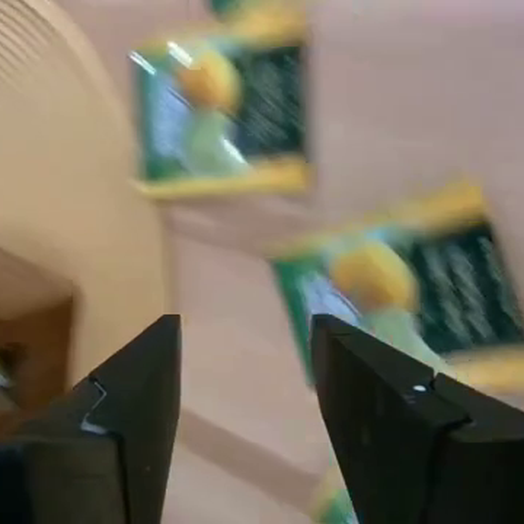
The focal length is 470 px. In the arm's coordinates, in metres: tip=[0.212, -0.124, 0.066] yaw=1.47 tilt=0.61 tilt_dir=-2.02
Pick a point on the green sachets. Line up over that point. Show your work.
Green sachets: at (409, 291)
Where the gripper would land: (353, 287)
Gap right in the picture ≈ 0.019 m
Gap up in the picture ≈ 0.000 m
Picture right, in the arm's axes = (cos(yaw), sin(yaw)) = (cos(1.47), sin(1.47)) = (0.101, 0.995)
Picture up, in the arm's axes = (-sin(yaw), cos(yaw)) = (-0.995, 0.101)
Move = gap right × picture right + gap up × picture up = 0.019 × (0.101, 0.995) + 0.000 × (-0.995, 0.101) = (0.002, 0.019) m
Goal = tip + move = (0.212, -0.124) + (0.002, 0.019) = (0.214, -0.105) m
Distance to move = √(0.002² + 0.019²) = 0.019 m
Lined up already (within 0.02 m)? 0.019 < 0.02, so yes
